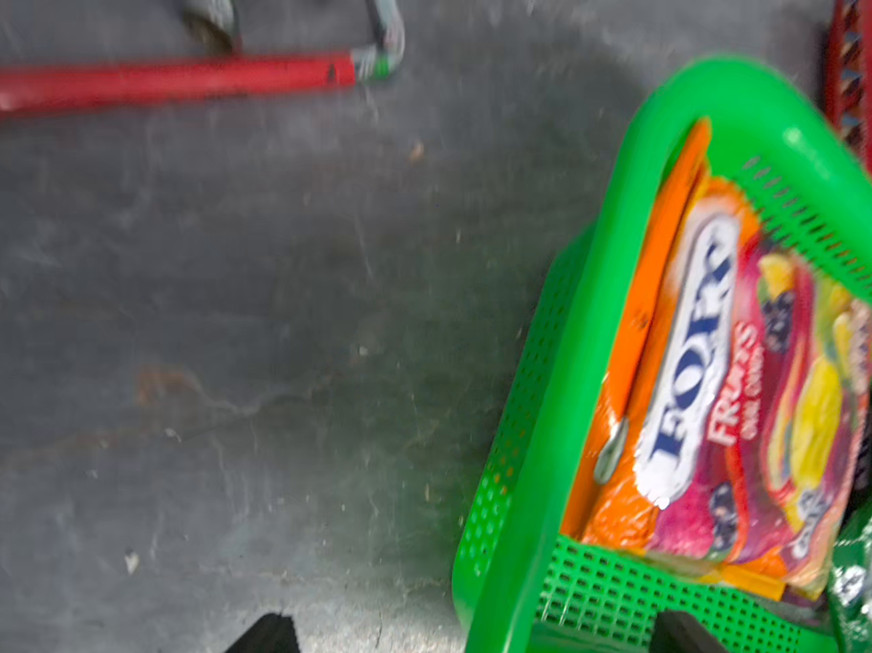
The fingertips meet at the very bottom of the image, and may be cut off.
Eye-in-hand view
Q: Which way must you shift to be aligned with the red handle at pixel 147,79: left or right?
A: left
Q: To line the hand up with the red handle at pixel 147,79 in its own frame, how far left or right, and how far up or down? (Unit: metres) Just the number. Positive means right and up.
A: (-0.111, 0.108)
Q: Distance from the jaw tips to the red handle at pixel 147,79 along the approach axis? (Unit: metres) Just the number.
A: 0.122
